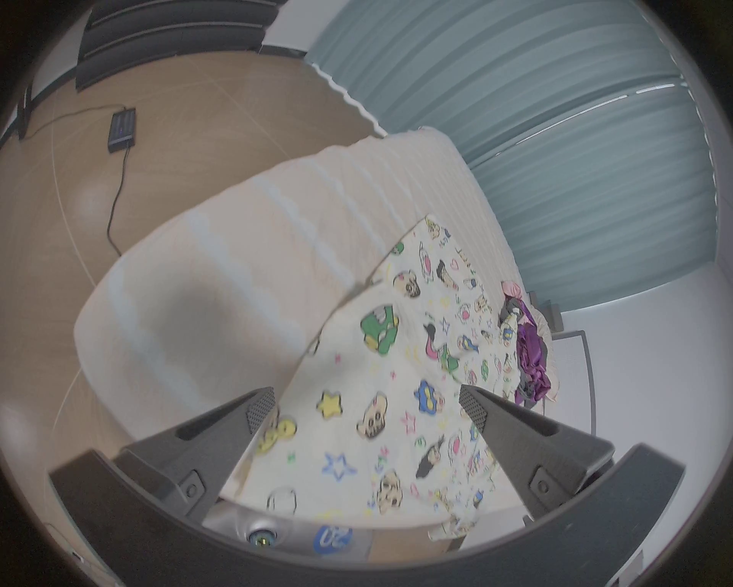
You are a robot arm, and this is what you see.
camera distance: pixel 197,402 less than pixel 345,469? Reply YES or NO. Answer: YES
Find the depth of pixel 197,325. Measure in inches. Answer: ~3.9 inches
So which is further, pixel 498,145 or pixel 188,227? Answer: pixel 498,145
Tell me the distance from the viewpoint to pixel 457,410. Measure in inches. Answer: ~10.0 inches
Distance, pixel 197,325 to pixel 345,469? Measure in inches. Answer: ~6.2 inches
